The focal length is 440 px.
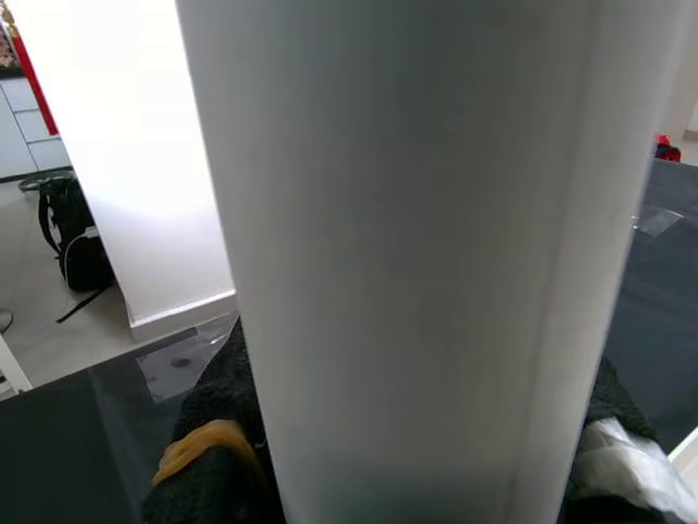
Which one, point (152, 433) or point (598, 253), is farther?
point (152, 433)

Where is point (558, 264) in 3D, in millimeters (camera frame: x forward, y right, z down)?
(53, 25, 1)

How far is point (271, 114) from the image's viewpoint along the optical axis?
0.054 meters

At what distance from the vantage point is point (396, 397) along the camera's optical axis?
59mm

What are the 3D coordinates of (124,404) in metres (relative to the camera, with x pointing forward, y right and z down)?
(0.282, -0.145, 0.094)

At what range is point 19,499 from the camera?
0.228 meters

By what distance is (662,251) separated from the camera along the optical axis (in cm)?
40.1

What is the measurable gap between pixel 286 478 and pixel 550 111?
6.0cm

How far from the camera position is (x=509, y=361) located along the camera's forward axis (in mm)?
57

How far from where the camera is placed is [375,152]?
0.050 metres

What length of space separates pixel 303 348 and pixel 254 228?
0.058 feet

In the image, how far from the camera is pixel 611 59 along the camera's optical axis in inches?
1.90

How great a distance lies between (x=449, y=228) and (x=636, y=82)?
0.090ft

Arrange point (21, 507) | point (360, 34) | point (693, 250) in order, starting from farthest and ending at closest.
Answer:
point (693, 250) > point (21, 507) > point (360, 34)

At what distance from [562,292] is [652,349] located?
0.303 meters

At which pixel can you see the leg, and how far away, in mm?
(404, 251), 52 mm

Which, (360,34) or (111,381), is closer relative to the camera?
(360,34)

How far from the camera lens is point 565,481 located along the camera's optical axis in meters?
0.067
